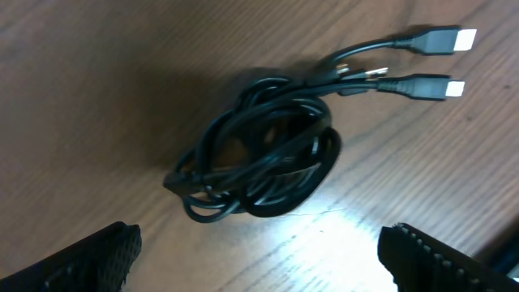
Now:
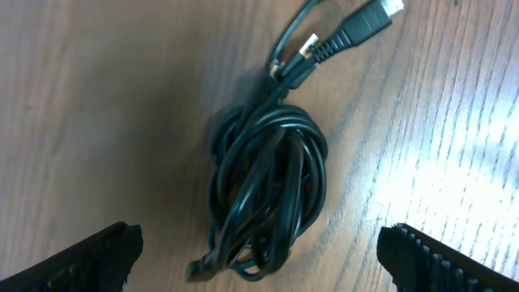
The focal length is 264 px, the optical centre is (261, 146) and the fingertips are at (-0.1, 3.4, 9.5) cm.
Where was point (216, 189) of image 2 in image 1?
[219, 129]
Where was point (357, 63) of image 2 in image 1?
[384, 110]
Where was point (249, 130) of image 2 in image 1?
[286, 100]
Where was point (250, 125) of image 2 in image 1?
[287, 97]
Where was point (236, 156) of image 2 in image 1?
[259, 115]
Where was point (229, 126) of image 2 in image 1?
[268, 85]
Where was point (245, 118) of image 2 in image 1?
[288, 88]
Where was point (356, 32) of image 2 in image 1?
[419, 88]
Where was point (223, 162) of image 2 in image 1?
[244, 112]
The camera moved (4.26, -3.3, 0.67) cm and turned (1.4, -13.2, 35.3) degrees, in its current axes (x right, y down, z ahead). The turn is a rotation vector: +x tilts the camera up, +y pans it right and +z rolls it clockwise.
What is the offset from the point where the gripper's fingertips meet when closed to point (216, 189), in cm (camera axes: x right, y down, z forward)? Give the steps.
In image 1: (219, 129)
Lens distortion: small
Without the rotation = (219, 129) rotated by (-1.4, 13.2, -35.3) degrees = (276, 144)
Parallax in x = 276 − 216 = 60 px
Pixels from centre = 276 − 261 = 15 px
Depth = (focal length × move right − pixels from centre × move ahead) / parallax = (264 × 4.26 − 15 × 0.67) / 60 = (1124.64 − 10.05) / 60 = 1114.59 / 60 = 18.6 cm
Right of the camera = (x − centre x) × depth / focal length = (216 − 261) × 18.6 / 264 = -3.2 cm
Down from the camera = (y − centre y) × depth / focal length = (189 − 146) × 18.6 / 264 = 3.0 cm
From the fingertips = (right, down, depth) − fingertips = (-3.2, 3.0, 18.6) − (-0.1, 3.4, 9.5) = (-3.1, -0.4, 9.1) cm
If I closed now, would that point be between the fingertips? no
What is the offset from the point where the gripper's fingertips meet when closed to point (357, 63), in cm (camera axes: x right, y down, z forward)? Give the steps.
In image 1: (384, 110)
Lens distortion: small
Without the rotation = (384, 110) rotated by (-1.4, 13.2, -35.3) degrees = (413, 20)
Parallax in x = 413 − 357 = 56 px
Pixels from centre = 413 − 261 = 152 px
Depth = (focal length × move right − pixels from centre × move ahead) / parallax = (264 × 4.26 − 152 × 0.67) / 56 = (1124.64 − 101.84) / 56 = 1022.8 / 56 = 18.3 cm
Right of the camera = (x − centre x) × depth / focal length = (357 − 261) × 18.3 / 264 = 6.7 cm
Down from the camera = (y − centre y) × depth / focal length = (63 − 146) × 18.3 / 264 = -5.8 cm
From the fingertips = (right, down, depth) − fingertips = (6.7, -5.8, 18.3) − (-0.1, 3.4, 9.5) = (6.8, -9.2, 8.8) cm
If I closed now, would that point be between the fingertips? no
